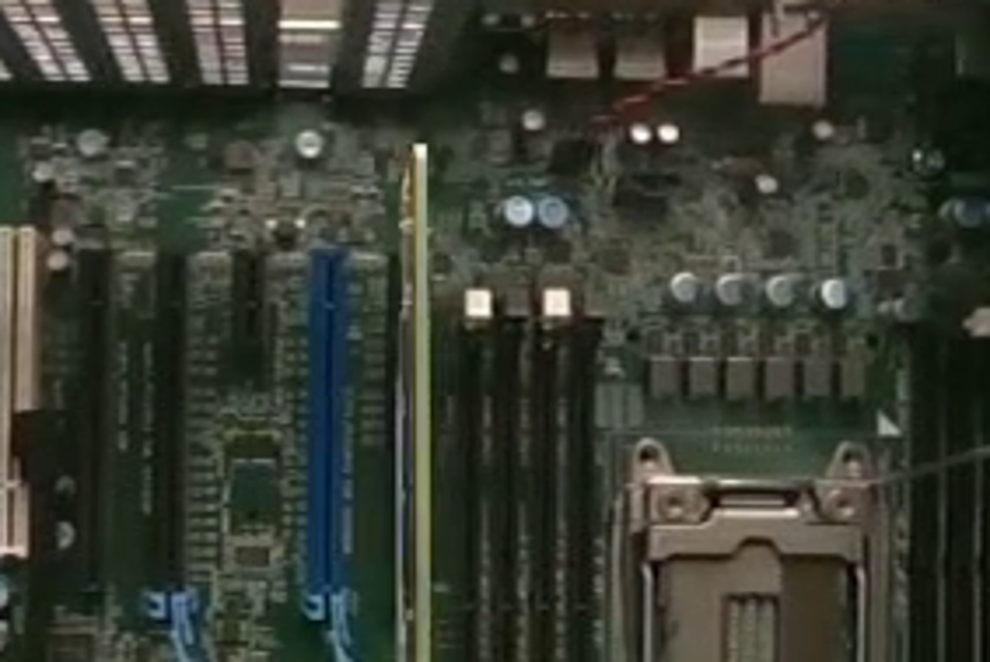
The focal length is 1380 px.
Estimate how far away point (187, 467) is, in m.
0.370
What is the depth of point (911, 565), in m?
0.377
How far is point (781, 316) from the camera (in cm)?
37.7
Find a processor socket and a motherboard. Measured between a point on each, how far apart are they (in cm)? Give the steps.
Processor socket: pixel (750, 586), depth ≈ 37.2 cm
Motherboard: pixel (519, 492), depth ≈ 37.1 cm
Difference across the image ≈ 6.8 cm
Depth difference = 37.2 − 37.1 = 0.1 cm
Distance = √(difference across the image² + depth difference²) = √(6.8² + 0.1²) = 6.8 cm
